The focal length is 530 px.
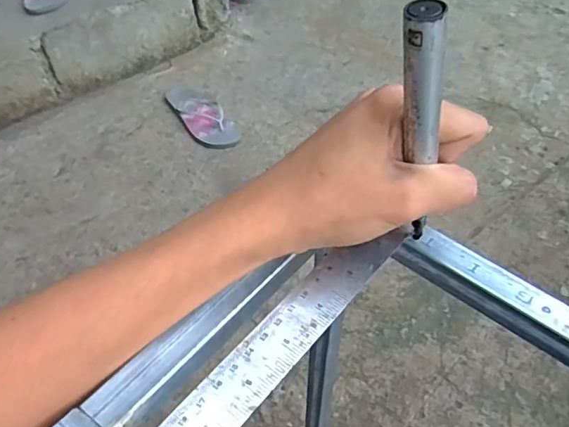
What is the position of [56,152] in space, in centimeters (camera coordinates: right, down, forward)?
(-50.5, -13.6, 121.7)

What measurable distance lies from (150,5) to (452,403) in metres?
1.10

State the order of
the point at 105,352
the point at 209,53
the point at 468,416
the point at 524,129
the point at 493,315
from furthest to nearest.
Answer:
the point at 209,53, the point at 524,129, the point at 468,416, the point at 493,315, the point at 105,352

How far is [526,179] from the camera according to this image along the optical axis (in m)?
1.13

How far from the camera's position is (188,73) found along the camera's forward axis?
4.508 feet

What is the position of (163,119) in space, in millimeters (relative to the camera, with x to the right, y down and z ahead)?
(-283, -222, 1271)

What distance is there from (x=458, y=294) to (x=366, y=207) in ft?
0.28

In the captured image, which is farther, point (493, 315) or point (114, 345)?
point (493, 315)

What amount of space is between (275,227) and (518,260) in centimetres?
89.6

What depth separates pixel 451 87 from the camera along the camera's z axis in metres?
1.34

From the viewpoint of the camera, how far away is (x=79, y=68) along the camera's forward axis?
127.3cm

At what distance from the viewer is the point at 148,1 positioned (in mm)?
1295

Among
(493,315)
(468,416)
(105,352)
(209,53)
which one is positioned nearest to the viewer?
(105,352)

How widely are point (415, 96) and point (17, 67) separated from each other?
3.891 ft

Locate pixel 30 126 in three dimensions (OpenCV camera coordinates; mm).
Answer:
(-581, -200, 1260)

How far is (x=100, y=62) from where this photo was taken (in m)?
1.29

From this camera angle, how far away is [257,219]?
0.789 feet

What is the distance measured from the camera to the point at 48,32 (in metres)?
1.20

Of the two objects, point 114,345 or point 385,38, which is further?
point 385,38

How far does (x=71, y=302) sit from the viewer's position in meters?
0.23

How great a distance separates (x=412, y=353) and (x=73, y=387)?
74.4cm

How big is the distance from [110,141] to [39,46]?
0.24m
